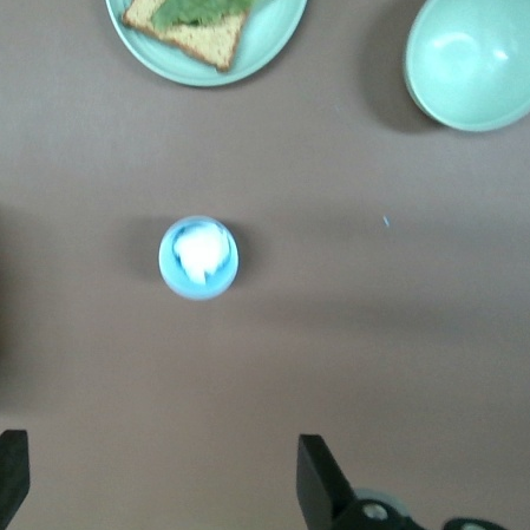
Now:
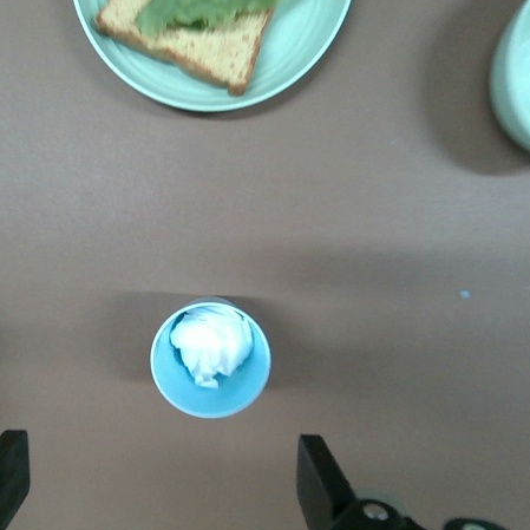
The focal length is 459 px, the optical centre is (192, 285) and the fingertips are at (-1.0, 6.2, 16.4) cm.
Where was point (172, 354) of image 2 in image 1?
[175, 260]
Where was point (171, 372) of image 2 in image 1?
[173, 271]
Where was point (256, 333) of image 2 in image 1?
[230, 242]
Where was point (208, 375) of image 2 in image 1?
[198, 274]
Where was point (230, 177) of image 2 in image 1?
[218, 133]
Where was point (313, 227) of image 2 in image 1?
[276, 169]
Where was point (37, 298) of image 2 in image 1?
[80, 221]
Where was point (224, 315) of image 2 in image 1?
[209, 231]
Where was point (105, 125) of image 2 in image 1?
[128, 94]
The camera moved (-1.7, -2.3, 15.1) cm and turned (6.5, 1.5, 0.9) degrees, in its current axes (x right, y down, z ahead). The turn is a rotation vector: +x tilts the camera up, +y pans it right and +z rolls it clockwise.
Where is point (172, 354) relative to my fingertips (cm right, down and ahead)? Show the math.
Match in image 1: (175, 260)
Lens distortion: small
Corrected for the turn = (175, 260) rotated by (-6.5, -1.5, -0.9) degrees = (163, 312)
Disparity in y = 312 - 354 = -42 px
Pixels from centre = 312 - 285 = 27 px
Depth = (focal length * move down - pixels from centre * move ahead) / disparity = (459 * (-2.3) - 27 * 15.1) / (-42) = (-1055.7 - 407.7) / (-42) = -1463.4 / (-42) = 34.8 cm
Right of the camera = (x - centre x) * depth / focal length = (172 - 192) * 34.8 / 459 = -1.5 cm
Down from the camera = (y - centre y) * depth / focal length = (354 - 285) * 34.8 / 459 = 5.2 cm
From the fingertips = (right, down, depth) - fingertips = (-1.5, 5.2, 34.8) - (-1.0, 6.2, 16.4) = (-0.5, -1.0, 18.4) cm
Between the fingers? no
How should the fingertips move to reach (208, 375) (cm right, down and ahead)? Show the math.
Match in image 1: (198, 274)
Lens distortion: small
Corrected for the turn = (198, 274) rotated by (-6.5, -1.5, -0.9) degrees = (186, 326)
Disparity in y = 326 - 375 = -49 px
Pixels from centre = 326 - 285 = 41 px
Depth = (focal length * move down - pixels from centre * move ahead) / disparity = (459 * (-2.3) - 41 * 15.1) / (-49) = (-1055.7 - 619.1) / (-49) = -1674.8 / (-49) = 34.2 cm
Right of the camera = (x - centre x) * depth / focal length = (208 - 192) * 34.2 / 459 = 1.2 cm
Down from the camera = (y - centre y) * depth / focal length = (375 - 285) * 34.2 / 459 = 6.7 cm
From the fingertips = (right, down, depth) - fingertips = (1.2, 6.7, 34.2) - (-1.0, 6.2, 16.4) = (2.2, 0.5, 17.8) cm
Between the fingers? no
